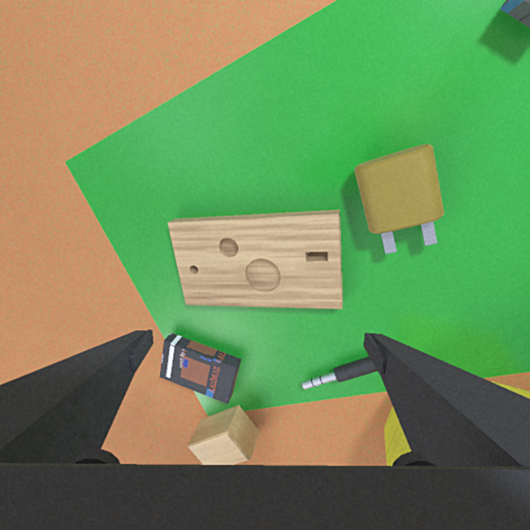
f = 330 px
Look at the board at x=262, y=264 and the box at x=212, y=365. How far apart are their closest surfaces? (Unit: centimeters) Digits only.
4.0

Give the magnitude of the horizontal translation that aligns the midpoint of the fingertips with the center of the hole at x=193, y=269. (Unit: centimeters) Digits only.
9.1

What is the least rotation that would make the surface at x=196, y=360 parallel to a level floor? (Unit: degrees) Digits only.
1

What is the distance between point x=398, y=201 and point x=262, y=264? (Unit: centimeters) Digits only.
9.7

